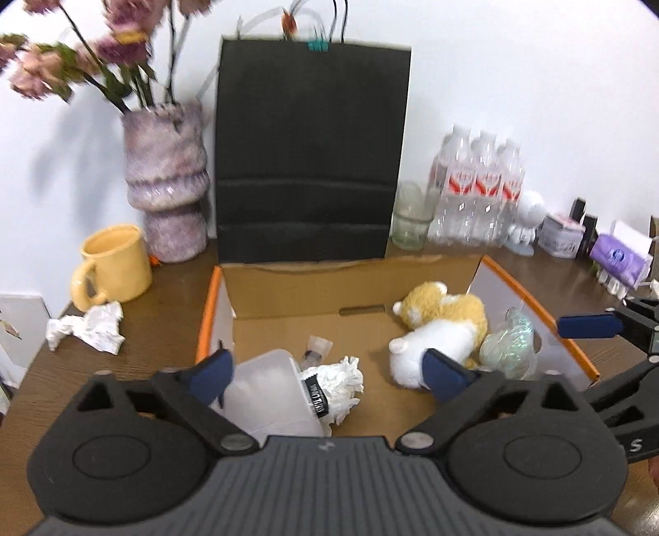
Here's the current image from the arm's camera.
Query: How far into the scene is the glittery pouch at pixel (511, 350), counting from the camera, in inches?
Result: Somewhere near 10.0 in.
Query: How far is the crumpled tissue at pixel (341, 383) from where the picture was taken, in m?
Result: Close to 0.246 m.
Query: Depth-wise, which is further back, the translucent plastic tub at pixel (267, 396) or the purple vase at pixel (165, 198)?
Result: I'd go with the purple vase.
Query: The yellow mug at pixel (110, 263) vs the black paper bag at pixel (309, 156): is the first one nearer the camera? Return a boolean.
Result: true
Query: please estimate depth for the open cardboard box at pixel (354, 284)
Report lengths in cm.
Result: Maybe 35.2 cm.
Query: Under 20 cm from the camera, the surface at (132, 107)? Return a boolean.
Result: false
